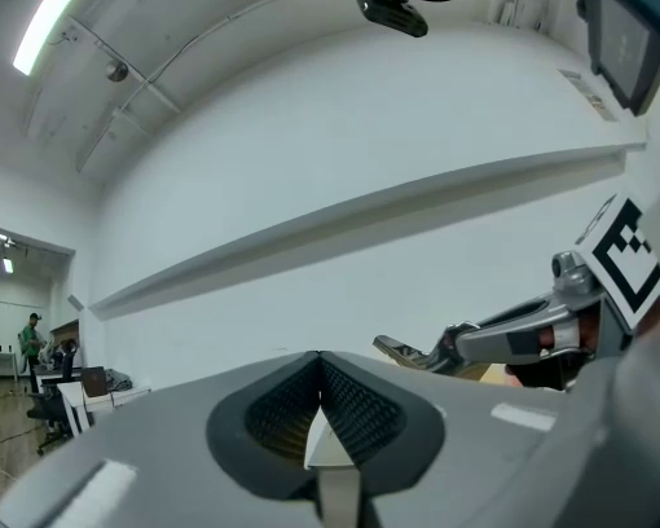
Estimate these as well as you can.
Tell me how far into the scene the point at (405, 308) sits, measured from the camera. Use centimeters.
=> 75.6
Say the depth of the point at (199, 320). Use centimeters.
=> 99.4
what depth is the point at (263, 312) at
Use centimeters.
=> 90.3
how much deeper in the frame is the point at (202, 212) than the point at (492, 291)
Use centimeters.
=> 24.7
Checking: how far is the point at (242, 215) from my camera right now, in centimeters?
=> 84.7
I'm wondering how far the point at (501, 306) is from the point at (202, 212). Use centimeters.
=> 150.0
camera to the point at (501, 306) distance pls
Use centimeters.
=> 66.0
